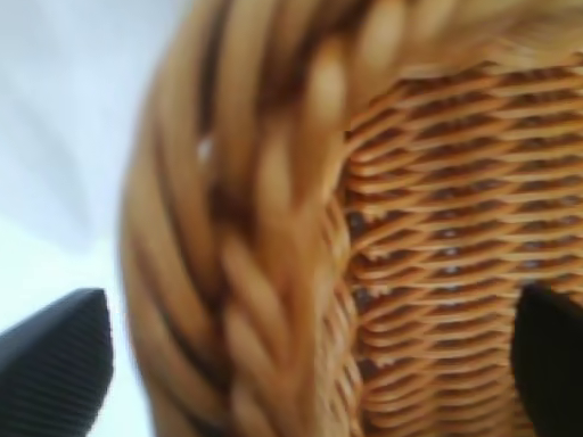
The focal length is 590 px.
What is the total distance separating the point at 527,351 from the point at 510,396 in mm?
88

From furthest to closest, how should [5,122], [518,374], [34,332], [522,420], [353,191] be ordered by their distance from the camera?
[522,420] > [353,191] > [5,122] > [518,374] > [34,332]

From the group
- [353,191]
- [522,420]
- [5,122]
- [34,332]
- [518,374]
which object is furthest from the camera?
[522,420]

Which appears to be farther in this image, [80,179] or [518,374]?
[80,179]

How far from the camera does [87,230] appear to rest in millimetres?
155

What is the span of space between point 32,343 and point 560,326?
89 millimetres

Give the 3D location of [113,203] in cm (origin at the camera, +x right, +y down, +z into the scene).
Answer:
(-4.6, -0.4, 15.3)

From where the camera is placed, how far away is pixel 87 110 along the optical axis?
14.3cm

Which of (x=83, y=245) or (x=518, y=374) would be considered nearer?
(x=518, y=374)

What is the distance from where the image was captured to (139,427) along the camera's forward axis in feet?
0.597

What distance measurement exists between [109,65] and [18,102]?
0.075 ft

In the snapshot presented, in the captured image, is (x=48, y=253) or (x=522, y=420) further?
(x=522, y=420)

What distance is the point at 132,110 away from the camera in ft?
0.477

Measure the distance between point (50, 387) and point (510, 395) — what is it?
14.9 centimetres

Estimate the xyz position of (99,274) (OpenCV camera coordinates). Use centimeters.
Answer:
(-5.2, 1.5, 16.0)

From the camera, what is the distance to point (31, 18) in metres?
0.134

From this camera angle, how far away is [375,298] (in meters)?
0.178

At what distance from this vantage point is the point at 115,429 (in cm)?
18.1

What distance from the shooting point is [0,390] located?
8.5 cm

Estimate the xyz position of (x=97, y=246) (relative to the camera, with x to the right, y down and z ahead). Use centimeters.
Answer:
(-5.1, 0.7, 15.7)

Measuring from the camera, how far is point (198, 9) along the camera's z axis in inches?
5.17

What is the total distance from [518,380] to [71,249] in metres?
0.114
